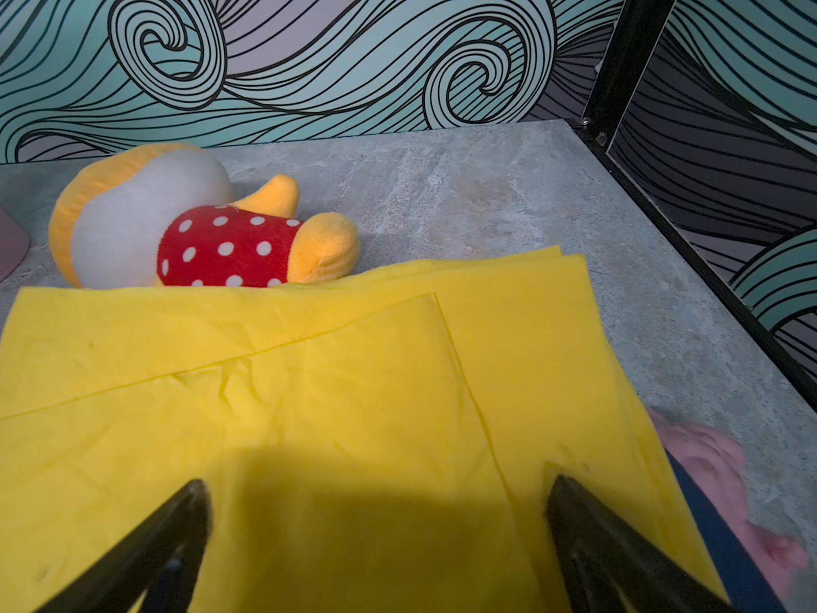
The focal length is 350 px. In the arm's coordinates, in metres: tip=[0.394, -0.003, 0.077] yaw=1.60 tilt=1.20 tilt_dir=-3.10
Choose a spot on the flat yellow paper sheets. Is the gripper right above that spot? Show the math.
Flat yellow paper sheets: at (352, 381)
Spot straight below the gripper: (374, 501)
Error right in the image ≈ -0.007 m
Error up in the image ≈ 0.031 m
Image right, in the arm's axes = (cos(yaw), sin(yaw)) = (cos(1.60), sin(1.60)) = (-0.029, 1.000)
Image up, in the arm's axes = (-sin(yaw), cos(yaw)) = (-1.000, -0.029)
Move = error right * image right + error up * image up = -0.007 * (-0.029, 1.000) + 0.031 * (-1.000, -0.029) = (-0.031, -0.008) m
Target = tip + move = (0.394, -0.003) + (-0.031, -0.008) = (0.363, -0.011) m
Distance to move = sqrt((-0.031)^2 + (-0.008)^2) = 0.032 m
Lined up (within 0.02 m)? 0.032 >= 0.02, so no
